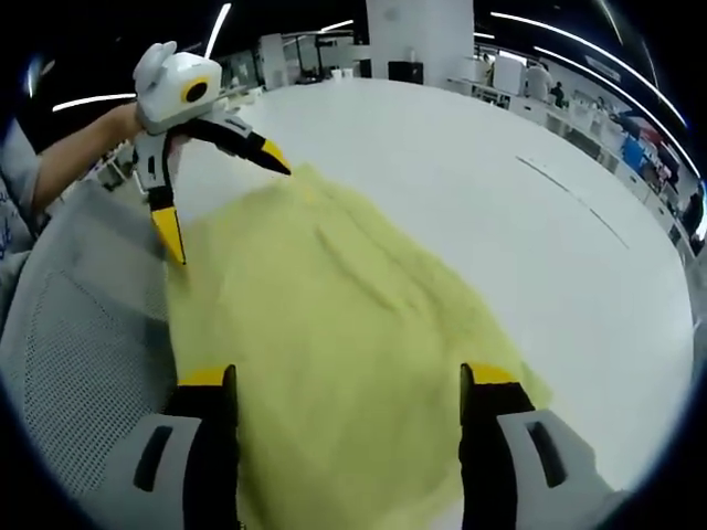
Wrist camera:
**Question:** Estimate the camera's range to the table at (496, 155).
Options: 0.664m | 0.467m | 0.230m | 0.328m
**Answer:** 0.328m

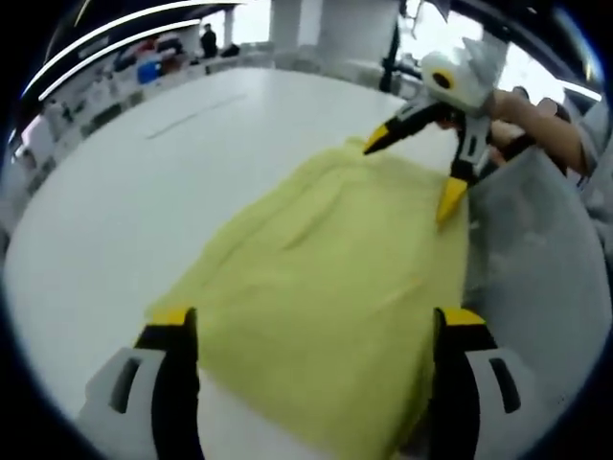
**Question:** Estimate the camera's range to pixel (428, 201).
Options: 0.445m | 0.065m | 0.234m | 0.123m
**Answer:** 0.234m

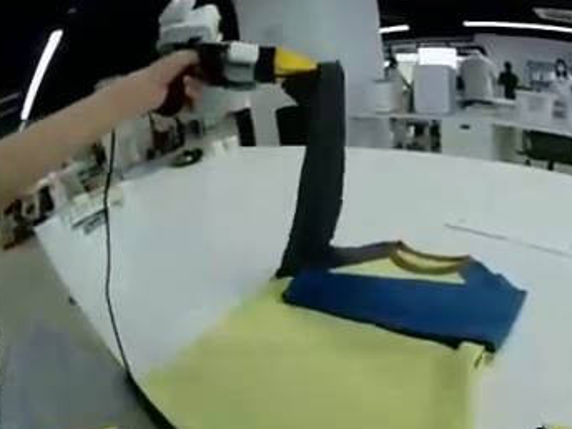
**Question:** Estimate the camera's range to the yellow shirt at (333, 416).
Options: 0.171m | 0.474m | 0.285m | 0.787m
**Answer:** 0.285m

